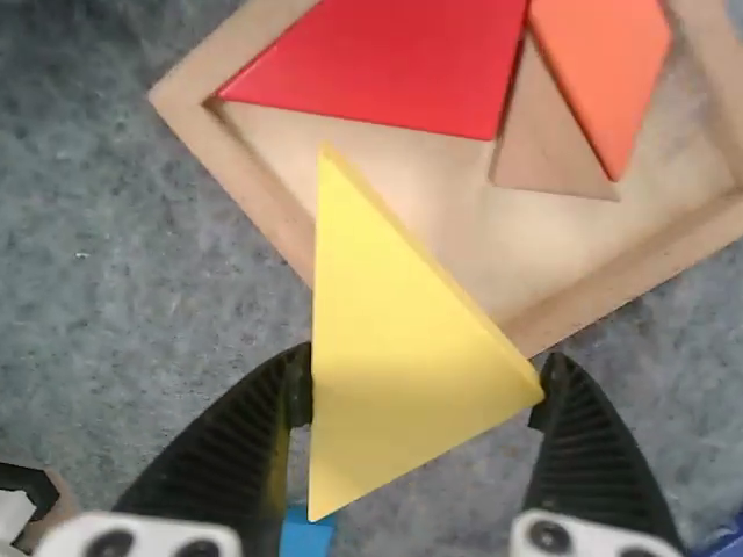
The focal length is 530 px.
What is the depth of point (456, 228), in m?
0.157
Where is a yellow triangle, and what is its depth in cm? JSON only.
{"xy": [416, 374], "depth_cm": 11.2}
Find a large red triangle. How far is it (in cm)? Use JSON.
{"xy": [416, 64], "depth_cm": 13.2}
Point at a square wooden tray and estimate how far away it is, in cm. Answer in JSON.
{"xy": [550, 261], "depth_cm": 16.0}
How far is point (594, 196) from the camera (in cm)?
15.2
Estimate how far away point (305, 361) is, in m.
0.119
